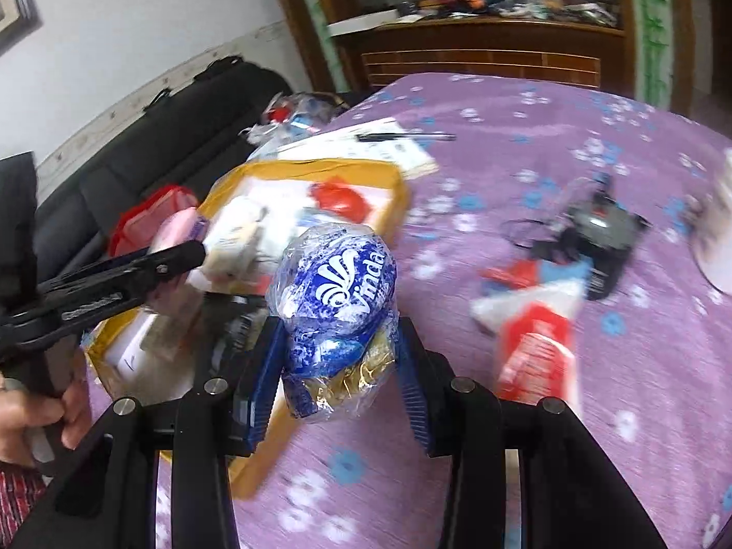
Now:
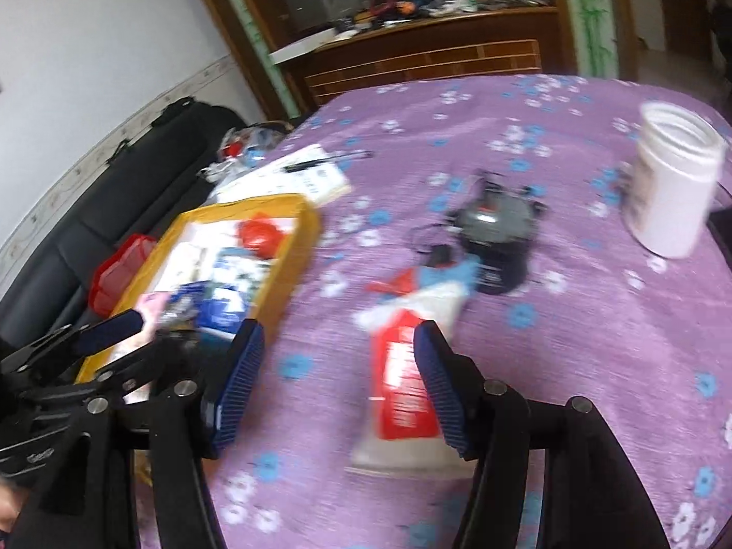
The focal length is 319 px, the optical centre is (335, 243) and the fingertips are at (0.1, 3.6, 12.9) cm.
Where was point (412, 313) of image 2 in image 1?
[544, 307]
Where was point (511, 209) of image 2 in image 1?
[620, 219]
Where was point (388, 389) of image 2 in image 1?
[516, 386]
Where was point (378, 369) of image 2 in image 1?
[502, 363]
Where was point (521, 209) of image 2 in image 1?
[628, 221]
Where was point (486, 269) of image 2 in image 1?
[594, 273]
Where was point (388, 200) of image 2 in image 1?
[478, 187]
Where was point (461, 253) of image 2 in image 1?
[574, 252]
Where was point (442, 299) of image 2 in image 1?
[569, 296]
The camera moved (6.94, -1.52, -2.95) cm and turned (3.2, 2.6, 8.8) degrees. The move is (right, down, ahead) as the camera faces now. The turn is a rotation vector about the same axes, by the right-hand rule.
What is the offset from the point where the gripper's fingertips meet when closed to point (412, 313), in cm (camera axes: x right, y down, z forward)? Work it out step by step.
Match in image 1: (544, 307)
Lens distortion: too large to triangulate
Depth by eye: about 18.2 cm
Right of the camera: about 4.6 cm
Down from the camera: about 4.2 cm
From the fingertips = (right, down, depth) - fingertips = (4.6, 4.2, 18.2) - (0.1, 3.6, 12.9) = (4.5, 0.6, 5.3) cm
Between the fingers? no
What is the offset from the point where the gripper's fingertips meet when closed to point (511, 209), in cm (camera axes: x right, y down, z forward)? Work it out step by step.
Match in image 1: (620, 219)
Lens distortion: too large to triangulate
Depth by eye: about 20.2 cm
Right of the camera: about 12.6 cm
Down from the camera: about -2.4 cm
From the fingertips = (right, down, depth) - fingertips = (12.6, -2.4, 20.2) - (0.1, 3.6, 12.9) = (12.5, -6.0, 7.3) cm
Between the fingers? no
